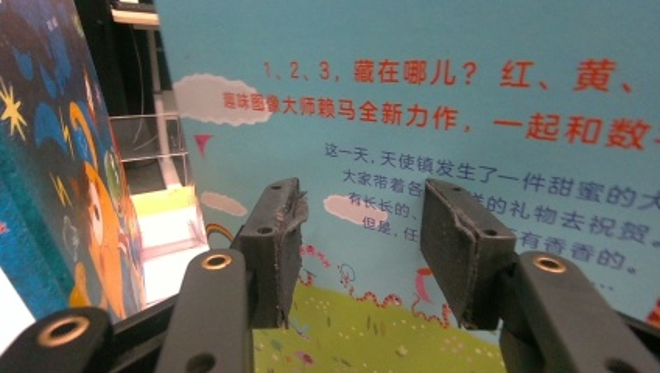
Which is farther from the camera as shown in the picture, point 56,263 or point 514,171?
point 56,263

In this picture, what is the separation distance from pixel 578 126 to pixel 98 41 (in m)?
1.569

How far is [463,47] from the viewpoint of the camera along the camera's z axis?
85mm

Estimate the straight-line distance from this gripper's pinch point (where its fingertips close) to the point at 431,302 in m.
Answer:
0.041

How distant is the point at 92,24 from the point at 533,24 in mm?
1561

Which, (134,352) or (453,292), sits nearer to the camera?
(134,352)

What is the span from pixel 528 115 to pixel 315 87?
0.073 metres

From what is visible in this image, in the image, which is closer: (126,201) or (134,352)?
(134,352)

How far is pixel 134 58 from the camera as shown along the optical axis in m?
1.516

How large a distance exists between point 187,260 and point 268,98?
0.760 feet

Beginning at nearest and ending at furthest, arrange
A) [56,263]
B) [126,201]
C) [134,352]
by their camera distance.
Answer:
[134,352] < [56,263] < [126,201]

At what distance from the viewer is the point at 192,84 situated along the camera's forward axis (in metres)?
0.158

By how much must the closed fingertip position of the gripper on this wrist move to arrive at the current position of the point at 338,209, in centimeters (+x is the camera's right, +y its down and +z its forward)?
(-0.7, 0.1, 2.0)

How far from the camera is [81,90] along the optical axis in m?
0.205

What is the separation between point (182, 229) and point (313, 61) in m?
0.287

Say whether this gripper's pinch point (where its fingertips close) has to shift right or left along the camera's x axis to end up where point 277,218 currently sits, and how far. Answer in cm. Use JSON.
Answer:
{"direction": "left", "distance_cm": 2.2}

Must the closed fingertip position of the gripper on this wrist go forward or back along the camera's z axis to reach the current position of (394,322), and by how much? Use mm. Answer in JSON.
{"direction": "forward", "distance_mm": 22}

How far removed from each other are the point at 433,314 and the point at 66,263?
0.412 feet

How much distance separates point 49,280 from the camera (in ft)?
0.333

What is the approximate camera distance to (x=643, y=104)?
0.081m

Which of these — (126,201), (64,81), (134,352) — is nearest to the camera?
(134,352)

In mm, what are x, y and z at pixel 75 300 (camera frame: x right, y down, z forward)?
(-87, 38, 114)

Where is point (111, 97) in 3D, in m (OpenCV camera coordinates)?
(-0.883, -0.364, 1.348)

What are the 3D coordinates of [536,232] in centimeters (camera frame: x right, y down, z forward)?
(5.3, 1.2, 8.6)

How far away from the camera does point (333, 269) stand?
15.0 cm

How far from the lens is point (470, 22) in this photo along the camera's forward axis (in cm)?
8.0

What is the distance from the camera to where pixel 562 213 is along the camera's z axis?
8.2cm
